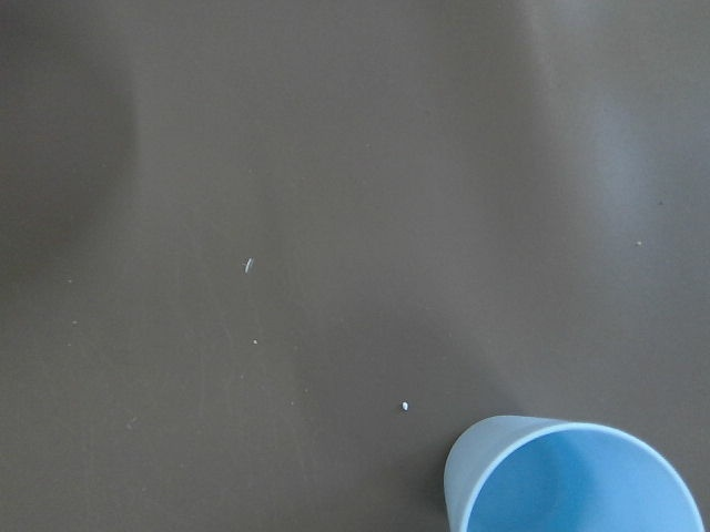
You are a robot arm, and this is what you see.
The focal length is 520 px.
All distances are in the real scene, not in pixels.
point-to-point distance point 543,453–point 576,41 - 21 centimeters
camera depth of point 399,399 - 24 centimeters
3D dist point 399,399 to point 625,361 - 11 centimeters
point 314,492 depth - 24 centimeters
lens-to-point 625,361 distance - 24 centimeters
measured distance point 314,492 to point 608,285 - 17 centimeters
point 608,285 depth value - 25 centimeters
